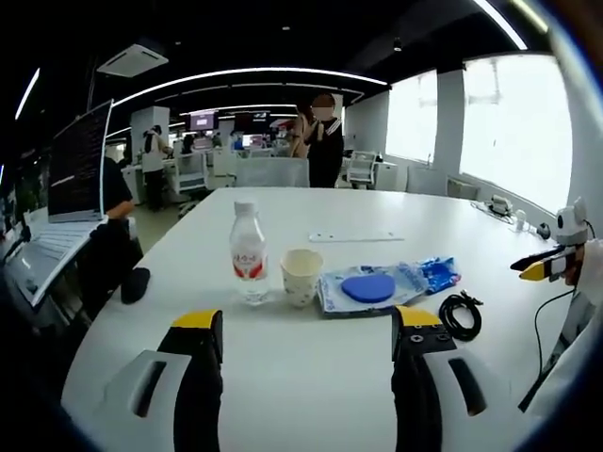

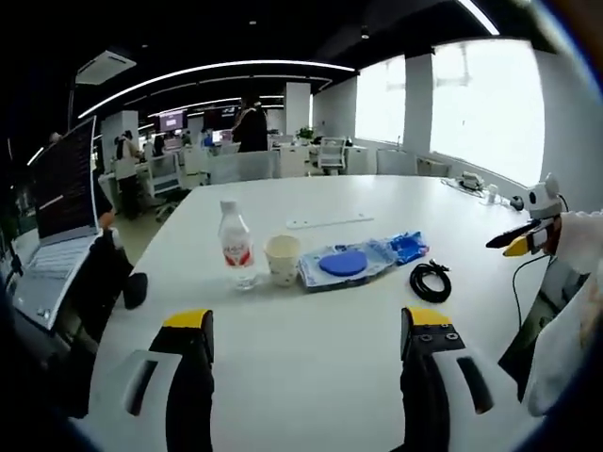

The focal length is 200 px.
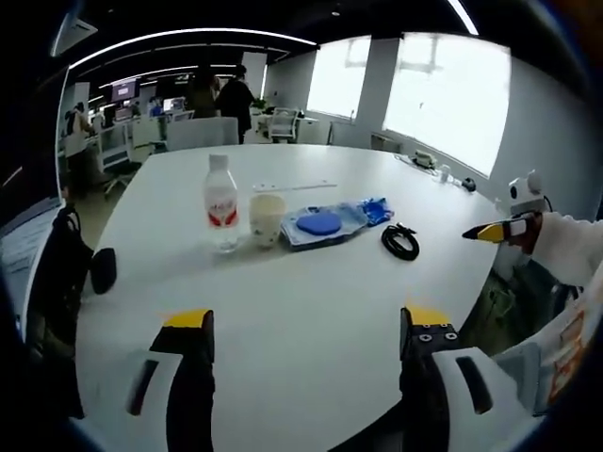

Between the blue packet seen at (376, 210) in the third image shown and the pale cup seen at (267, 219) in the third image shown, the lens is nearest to the pale cup.
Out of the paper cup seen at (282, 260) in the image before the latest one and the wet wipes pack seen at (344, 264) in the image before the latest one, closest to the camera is the paper cup.
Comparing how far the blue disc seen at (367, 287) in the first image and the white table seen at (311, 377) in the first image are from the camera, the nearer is the white table.
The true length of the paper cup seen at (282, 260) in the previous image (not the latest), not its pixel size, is 0.097 meters.
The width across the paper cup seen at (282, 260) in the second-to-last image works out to 0.055 meters.
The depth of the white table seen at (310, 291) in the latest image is 0.303 meters.
